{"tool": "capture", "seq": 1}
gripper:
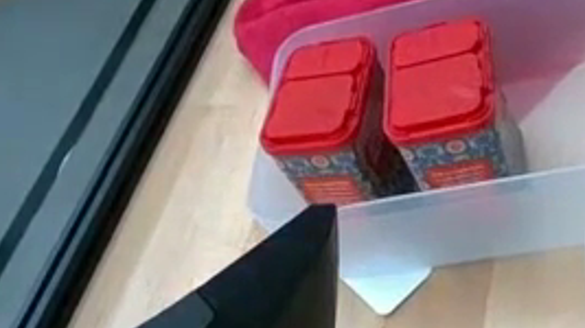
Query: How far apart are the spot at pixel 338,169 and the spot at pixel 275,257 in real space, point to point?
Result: ~23.1 centimeters
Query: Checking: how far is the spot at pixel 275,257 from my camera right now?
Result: ~8.8 centimeters
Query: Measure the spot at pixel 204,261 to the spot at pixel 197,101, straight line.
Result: ~13.5 centimeters
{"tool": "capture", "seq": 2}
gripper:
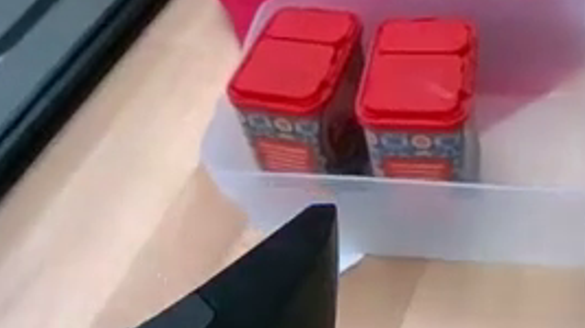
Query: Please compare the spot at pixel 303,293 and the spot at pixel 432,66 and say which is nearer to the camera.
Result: the spot at pixel 303,293
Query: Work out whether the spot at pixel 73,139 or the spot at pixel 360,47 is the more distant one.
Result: the spot at pixel 73,139
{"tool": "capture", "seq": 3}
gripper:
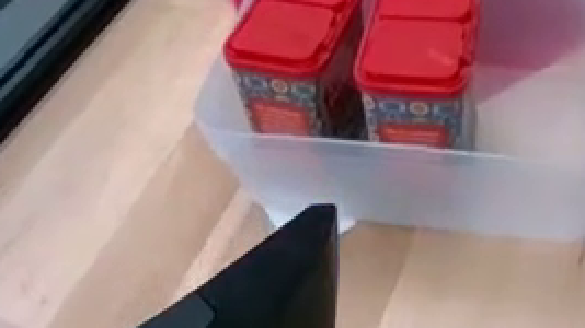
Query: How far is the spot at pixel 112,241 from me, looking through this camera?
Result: ~36.4 centimeters
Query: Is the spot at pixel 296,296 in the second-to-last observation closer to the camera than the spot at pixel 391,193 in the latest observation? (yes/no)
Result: yes
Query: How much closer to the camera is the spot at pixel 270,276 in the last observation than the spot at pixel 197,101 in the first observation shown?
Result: 42.0 centimeters
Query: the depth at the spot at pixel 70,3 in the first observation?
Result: ~265.3 centimeters
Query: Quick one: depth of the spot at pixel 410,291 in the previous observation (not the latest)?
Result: ~32.8 centimeters
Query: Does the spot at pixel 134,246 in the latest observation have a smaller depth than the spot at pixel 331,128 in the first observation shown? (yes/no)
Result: no
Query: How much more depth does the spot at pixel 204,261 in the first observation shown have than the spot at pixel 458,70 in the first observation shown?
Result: ~11.8 centimeters
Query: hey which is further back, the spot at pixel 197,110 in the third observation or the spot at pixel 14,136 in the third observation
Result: the spot at pixel 14,136 in the third observation
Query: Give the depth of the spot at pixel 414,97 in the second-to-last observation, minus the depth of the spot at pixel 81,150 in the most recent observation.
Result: -11.8 centimeters
